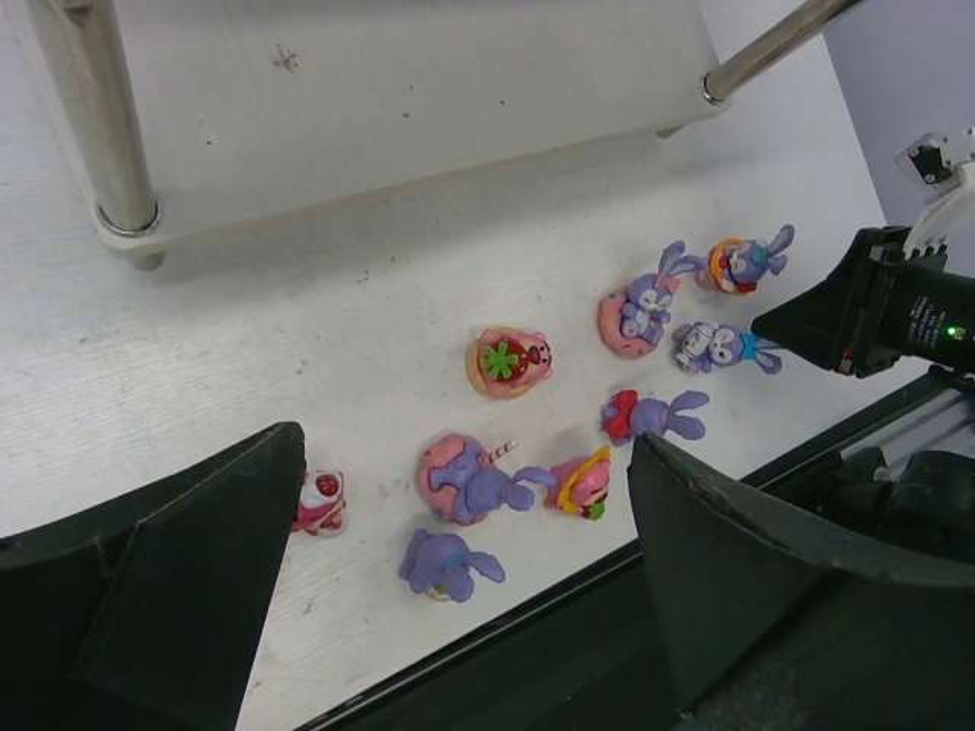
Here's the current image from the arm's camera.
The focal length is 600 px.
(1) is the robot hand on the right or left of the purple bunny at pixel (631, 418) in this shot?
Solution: Left.
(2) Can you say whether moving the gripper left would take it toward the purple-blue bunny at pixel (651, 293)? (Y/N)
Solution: N.
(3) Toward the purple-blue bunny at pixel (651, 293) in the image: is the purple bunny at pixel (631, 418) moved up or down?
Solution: Up.
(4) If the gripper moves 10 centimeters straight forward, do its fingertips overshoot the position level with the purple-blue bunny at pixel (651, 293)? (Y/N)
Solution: N.
